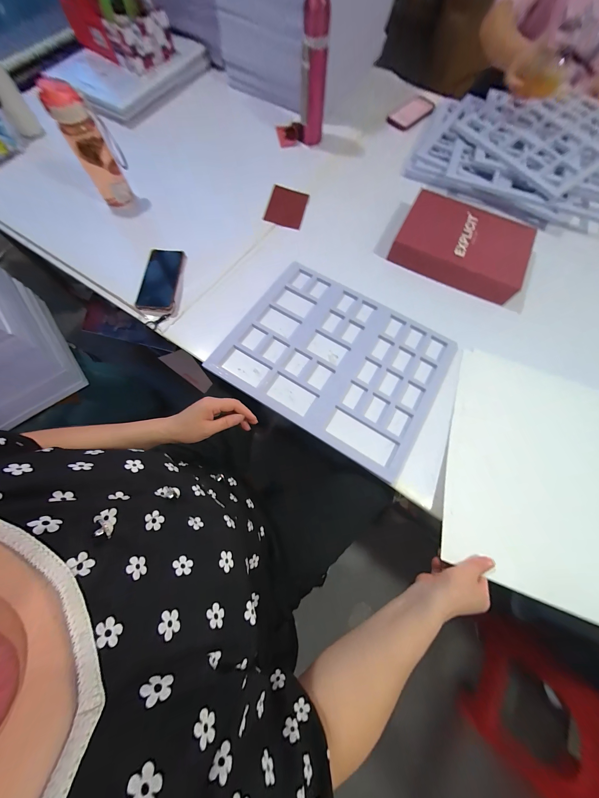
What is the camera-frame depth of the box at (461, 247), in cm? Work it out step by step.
Edges: (401, 225), (526, 271)
True size parallel to the image plane: about 32.4 cm
Size in pixels = sqrt((526 - 401)^2 + (271 - 225)^2) = 133 px
Focal length: about 250 px
Depth = focal length * true size / size in pixels = 250 * 32.4 / 133 = 60.9 cm
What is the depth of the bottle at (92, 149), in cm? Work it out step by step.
Edges: (45, 76), (128, 205)
True size parallel to the image plane: about 34.6 cm
Size in pixels = sqrt((128 - 45)^2 + (205 - 76)^2) = 153 px
Depth = focal length * true size / size in pixels = 250 * 34.6 / 153 = 56.5 cm
